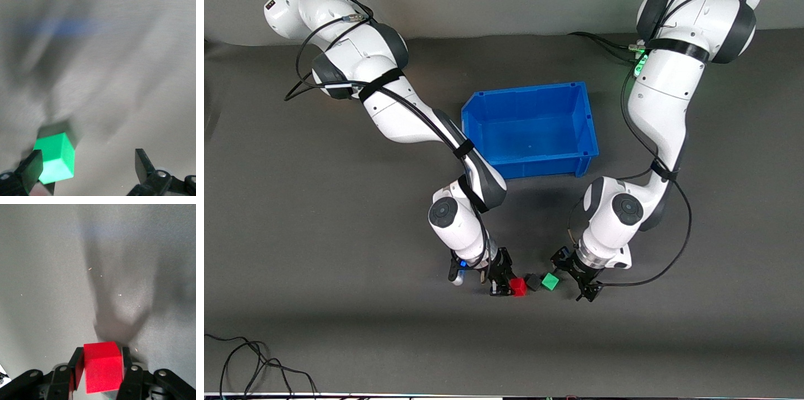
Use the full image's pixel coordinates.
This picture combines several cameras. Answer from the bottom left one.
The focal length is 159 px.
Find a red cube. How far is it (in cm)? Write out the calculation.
Location: (102, 366)
Edges: (102, 342), (105, 391)
Apparent size = √((105 − 102)² + (391 − 342)²) = 49 px
True size ≈ 4.4 cm
Depth = focal length × true size / apparent size = 159 × 4.4 / 49 = 14.3 cm
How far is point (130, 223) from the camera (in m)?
0.12
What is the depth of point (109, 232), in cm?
12.5
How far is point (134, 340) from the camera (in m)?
0.17
